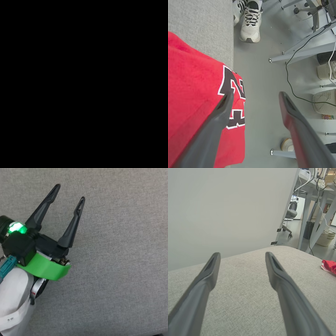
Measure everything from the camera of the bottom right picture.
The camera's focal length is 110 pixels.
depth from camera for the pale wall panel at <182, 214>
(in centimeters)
37.8 cm

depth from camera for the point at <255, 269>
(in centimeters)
31.6 cm

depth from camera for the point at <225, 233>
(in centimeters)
52.5 cm

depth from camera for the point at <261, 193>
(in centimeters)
55.3 cm

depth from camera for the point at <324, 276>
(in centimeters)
36.1 cm

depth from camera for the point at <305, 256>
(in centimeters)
48.7 cm

